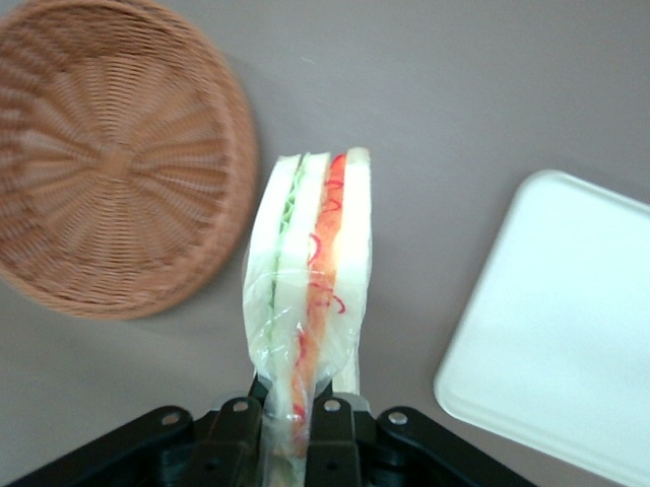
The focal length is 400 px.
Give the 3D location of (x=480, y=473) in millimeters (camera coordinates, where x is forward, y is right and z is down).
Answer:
(88, 34, 50)

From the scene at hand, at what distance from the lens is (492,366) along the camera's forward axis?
0.401 metres

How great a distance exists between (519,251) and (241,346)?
0.987ft

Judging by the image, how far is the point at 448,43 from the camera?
37.7 centimetres

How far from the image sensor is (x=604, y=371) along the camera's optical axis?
396 mm

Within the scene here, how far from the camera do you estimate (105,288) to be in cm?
38.5

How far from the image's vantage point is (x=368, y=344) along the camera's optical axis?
41.0 cm

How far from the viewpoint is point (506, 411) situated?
0.405 meters

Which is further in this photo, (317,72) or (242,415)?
(317,72)

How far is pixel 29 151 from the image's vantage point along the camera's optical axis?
0.398m

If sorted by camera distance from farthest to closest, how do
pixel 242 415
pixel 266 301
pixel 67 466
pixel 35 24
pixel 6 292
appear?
pixel 6 292 > pixel 35 24 > pixel 266 301 > pixel 242 415 > pixel 67 466

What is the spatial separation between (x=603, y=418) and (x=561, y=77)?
344 mm

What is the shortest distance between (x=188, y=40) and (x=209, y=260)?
0.189 m

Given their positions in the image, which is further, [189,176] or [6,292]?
[6,292]

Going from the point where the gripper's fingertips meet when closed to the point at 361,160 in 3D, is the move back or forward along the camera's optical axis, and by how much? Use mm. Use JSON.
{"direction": "forward", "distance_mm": 21}

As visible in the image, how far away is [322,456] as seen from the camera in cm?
8.8

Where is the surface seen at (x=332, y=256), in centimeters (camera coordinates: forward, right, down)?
(14.5, 0.2, 0.3)

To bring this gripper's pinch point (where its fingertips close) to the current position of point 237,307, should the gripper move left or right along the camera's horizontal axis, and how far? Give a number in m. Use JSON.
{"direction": "left", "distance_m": 0.083}

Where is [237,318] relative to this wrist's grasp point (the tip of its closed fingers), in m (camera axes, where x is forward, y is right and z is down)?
(0.251, -0.083, 0.021)

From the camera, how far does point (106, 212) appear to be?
398 millimetres

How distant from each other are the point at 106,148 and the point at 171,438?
0.370 meters

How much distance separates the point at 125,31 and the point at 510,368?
1.623ft

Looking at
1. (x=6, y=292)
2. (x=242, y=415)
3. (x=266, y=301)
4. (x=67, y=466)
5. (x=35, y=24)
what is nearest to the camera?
(x=67, y=466)

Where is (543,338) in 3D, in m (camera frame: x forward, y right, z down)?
(0.395, 0.218, 0.091)

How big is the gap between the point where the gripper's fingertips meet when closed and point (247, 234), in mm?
260

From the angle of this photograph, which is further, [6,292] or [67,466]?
[6,292]

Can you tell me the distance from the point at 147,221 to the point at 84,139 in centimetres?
10.3
